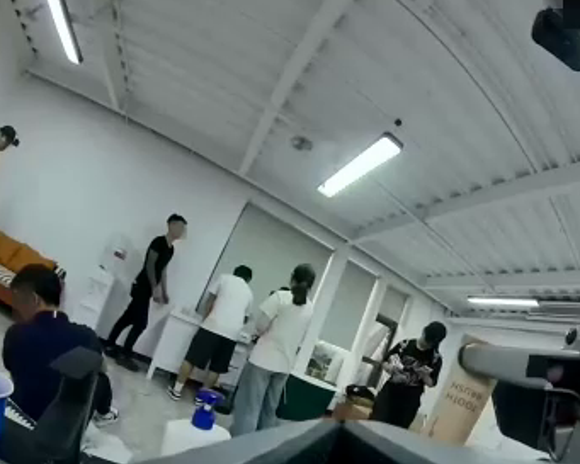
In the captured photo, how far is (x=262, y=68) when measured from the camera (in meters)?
2.180

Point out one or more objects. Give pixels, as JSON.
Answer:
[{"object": "black faucet", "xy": [65, 430]}]

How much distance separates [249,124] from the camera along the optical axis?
293.2 cm

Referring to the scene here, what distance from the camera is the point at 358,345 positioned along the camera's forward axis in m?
3.868

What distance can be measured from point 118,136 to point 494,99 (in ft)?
13.084

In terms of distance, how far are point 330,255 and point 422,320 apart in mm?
2150

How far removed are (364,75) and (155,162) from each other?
2.729 metres

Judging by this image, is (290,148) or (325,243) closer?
(290,148)

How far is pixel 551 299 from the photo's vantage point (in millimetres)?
2579

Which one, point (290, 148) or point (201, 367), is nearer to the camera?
point (201, 367)

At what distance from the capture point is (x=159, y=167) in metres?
3.345

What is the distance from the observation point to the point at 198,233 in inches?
133.95

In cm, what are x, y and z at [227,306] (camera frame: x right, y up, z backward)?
(-62.4, -70.1, -241.7)

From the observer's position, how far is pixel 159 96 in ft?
9.857

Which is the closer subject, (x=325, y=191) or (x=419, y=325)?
(x=325, y=191)

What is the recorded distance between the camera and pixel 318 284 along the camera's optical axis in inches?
154.59

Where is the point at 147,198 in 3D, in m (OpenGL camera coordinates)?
(-1.803, 0.482, -3.223)

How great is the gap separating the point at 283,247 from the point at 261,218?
530mm
